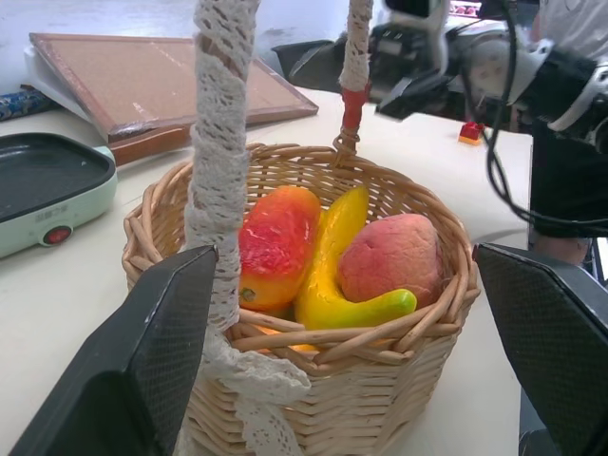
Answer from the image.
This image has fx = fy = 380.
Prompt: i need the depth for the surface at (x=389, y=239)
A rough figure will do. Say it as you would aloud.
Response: two hundred fifteen millimetres

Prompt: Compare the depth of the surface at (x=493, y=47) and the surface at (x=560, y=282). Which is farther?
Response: the surface at (x=493, y=47)

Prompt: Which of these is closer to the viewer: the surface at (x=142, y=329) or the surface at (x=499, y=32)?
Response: the surface at (x=142, y=329)

